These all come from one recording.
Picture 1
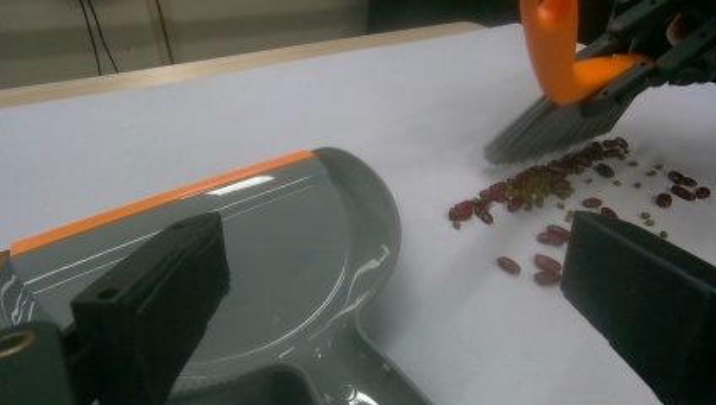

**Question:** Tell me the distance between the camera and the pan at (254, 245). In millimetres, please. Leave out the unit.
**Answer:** 200

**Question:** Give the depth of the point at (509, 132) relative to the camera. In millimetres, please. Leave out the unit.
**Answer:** 257

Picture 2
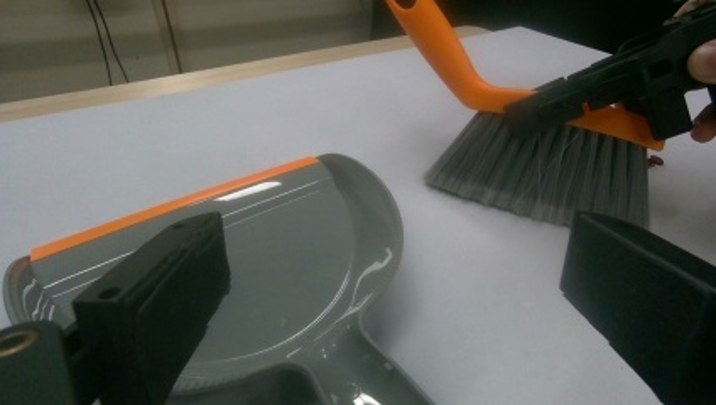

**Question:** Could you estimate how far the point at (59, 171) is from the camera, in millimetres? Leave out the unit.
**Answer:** 252

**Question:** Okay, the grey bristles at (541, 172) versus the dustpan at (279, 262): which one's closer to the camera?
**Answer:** dustpan

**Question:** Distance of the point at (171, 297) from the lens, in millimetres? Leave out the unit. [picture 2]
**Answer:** 71

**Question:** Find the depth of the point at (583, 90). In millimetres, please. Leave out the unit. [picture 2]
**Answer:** 201

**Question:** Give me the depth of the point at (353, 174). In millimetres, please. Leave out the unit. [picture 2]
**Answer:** 246

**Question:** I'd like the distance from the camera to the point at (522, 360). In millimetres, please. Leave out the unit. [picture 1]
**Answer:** 164

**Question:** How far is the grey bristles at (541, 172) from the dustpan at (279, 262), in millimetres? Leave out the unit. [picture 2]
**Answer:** 172

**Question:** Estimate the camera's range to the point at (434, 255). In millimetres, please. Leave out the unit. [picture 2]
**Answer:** 214

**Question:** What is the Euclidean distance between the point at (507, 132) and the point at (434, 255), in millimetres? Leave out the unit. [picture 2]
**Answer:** 95

